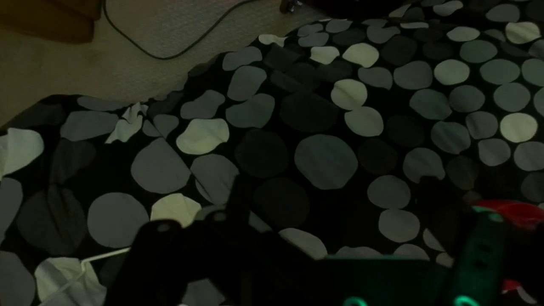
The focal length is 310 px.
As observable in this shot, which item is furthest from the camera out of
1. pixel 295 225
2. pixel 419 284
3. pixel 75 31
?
pixel 75 31

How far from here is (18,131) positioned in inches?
23.14

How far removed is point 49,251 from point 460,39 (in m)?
0.702

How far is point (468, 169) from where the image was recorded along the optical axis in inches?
16.82

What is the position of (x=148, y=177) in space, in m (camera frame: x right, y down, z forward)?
(-0.197, 0.037, 0.494)

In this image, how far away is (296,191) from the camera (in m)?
0.448

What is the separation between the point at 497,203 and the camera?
16.40 inches

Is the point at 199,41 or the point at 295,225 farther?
the point at 199,41

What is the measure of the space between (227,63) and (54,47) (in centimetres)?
113.6

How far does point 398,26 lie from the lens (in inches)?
20.31

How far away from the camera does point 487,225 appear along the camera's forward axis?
0.112 meters

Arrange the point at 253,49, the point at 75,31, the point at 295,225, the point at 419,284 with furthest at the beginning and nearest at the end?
the point at 75,31, the point at 253,49, the point at 295,225, the point at 419,284

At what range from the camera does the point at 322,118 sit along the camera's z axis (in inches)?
18.07

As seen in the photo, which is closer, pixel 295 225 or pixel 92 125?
pixel 295 225

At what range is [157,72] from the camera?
4.128 feet

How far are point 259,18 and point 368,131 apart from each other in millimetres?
903

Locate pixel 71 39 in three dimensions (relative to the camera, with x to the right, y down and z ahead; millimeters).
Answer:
(-777, -441, 1199)

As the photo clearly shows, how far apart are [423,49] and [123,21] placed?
1.213m

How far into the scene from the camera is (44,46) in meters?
1.330

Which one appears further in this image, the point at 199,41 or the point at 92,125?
the point at 199,41

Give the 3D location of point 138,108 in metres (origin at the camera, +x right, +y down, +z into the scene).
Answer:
(-0.277, -0.093, 0.639)

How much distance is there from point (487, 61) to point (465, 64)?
0.027 m
